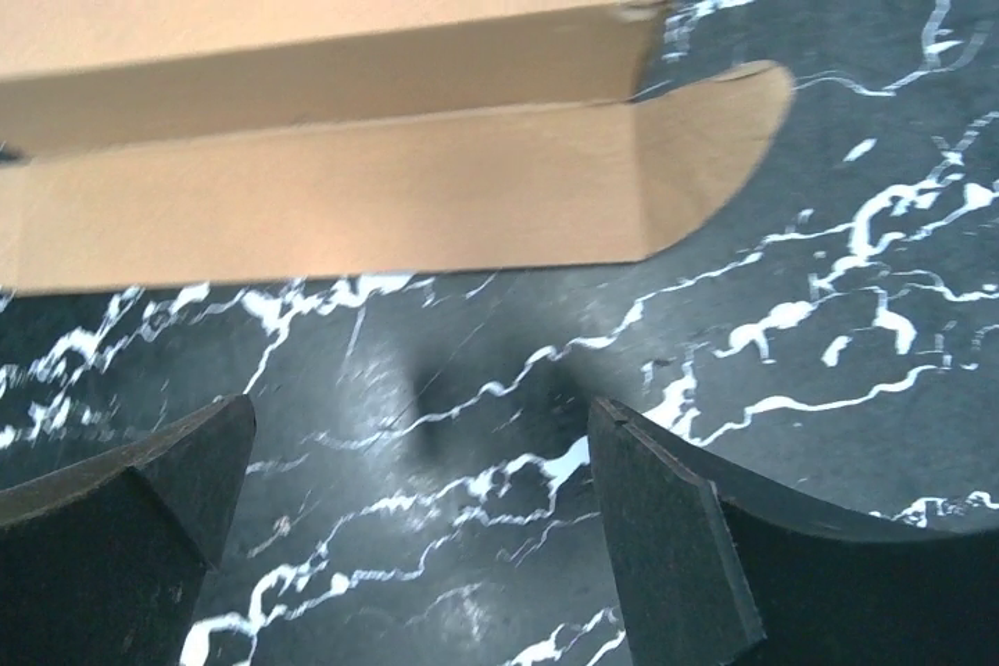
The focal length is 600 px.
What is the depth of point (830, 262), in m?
0.206
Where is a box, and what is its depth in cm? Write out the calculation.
Pixel: (268, 139)
Opposite edges: (7, 146), (766, 146)
Size in the image = 766 − 7 = 759 px
Physical size ≈ 29.6 cm
Distance = focal length × physical size / size in the image = 600 × 29.6 / 759 = 23.4 cm
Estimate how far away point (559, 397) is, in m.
0.222
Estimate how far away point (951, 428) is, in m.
0.199
